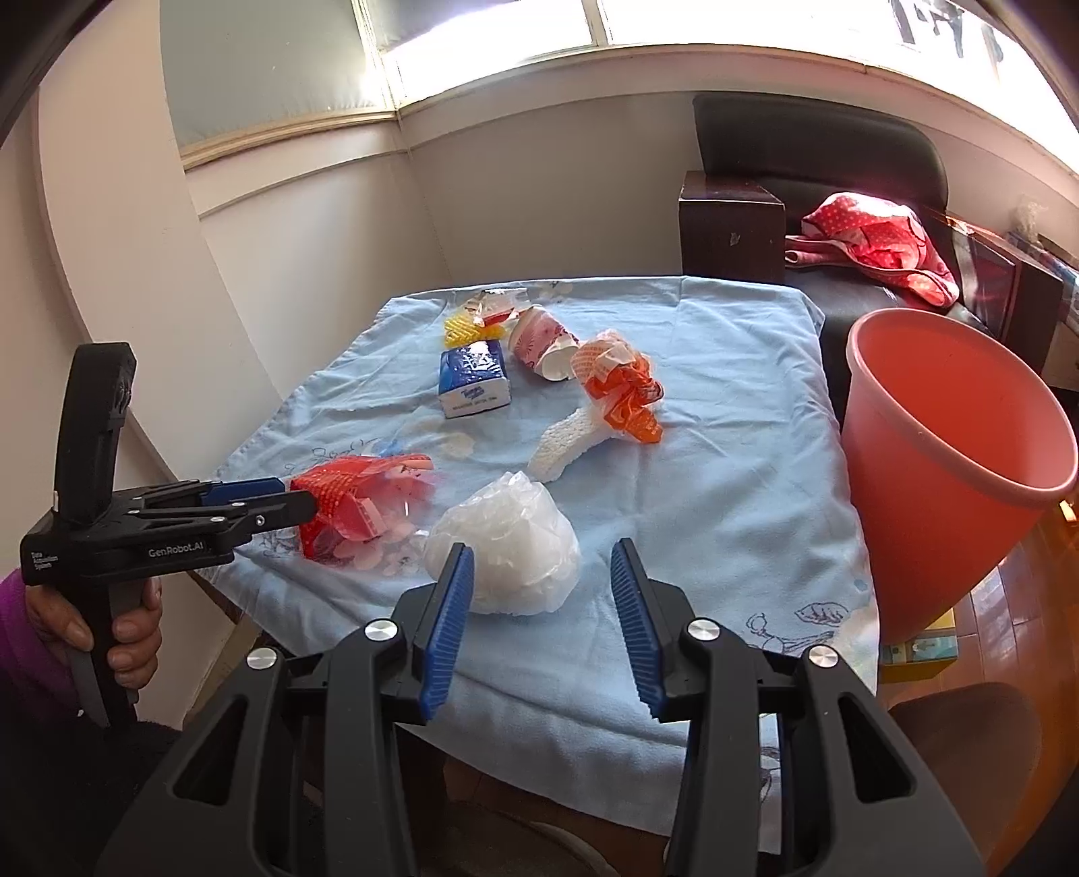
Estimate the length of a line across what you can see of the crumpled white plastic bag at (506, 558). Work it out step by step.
True size ≈ 5.5 cm
Edges: (465, 500), (543, 612)
Size in the image = √((543 − 465)² + (612 − 500)²) = 136 px
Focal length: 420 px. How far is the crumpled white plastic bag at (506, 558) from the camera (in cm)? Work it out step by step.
Depth = focal length × true size / size in the image = 420 × 5.5 / 136 = 17.0 cm
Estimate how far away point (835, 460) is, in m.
0.191
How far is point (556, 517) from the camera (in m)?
0.170
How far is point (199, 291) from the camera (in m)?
0.497
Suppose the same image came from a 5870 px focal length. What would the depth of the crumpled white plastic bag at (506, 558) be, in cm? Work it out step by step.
Depth = focal length × true size / size in the image = 5870 × 5.5 / 136 = 237.4 cm
